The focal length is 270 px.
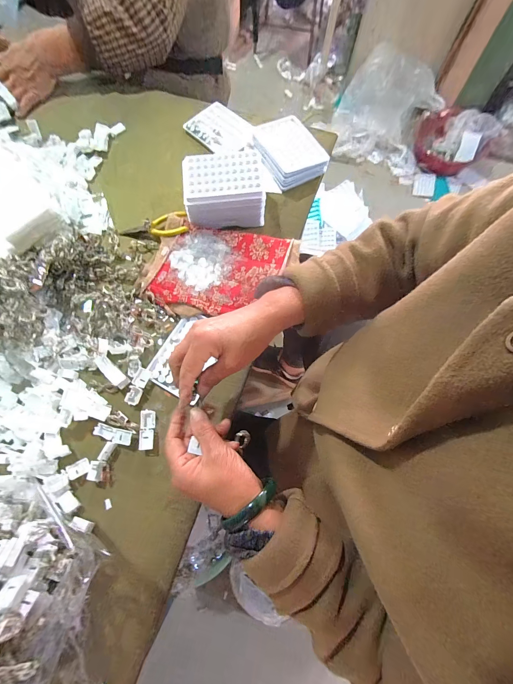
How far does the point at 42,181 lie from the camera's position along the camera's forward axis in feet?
1.66

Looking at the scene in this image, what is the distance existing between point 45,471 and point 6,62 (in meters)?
0.79

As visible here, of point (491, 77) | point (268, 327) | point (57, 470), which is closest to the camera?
point (268, 327)

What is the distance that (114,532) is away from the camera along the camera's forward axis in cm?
31.9

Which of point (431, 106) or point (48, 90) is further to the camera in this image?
point (431, 106)

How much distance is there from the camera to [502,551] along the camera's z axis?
13.1cm

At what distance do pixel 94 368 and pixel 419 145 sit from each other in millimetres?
1808

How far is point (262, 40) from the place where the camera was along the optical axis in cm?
188.7

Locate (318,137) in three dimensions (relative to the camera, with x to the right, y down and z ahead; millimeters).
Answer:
(111, -375, 579)

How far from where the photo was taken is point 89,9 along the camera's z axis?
55.9 cm

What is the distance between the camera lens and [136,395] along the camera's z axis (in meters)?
0.39

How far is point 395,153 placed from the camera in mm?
1553

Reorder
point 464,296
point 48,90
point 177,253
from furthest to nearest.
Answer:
point 48,90, point 177,253, point 464,296

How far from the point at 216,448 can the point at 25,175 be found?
0.59 m

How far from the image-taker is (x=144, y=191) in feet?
1.78

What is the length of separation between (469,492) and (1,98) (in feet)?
3.10

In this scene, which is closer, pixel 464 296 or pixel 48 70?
pixel 464 296

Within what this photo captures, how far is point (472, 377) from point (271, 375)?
30.59 inches

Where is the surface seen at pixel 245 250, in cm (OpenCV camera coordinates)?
(-2.3, -14.5, 48.1)

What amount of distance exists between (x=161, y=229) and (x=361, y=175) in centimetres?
136.8

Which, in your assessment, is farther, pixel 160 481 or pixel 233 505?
pixel 160 481

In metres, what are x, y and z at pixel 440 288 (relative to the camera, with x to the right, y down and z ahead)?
(0.130, -0.035, 0.213)

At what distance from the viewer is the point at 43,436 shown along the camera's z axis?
0.34 m
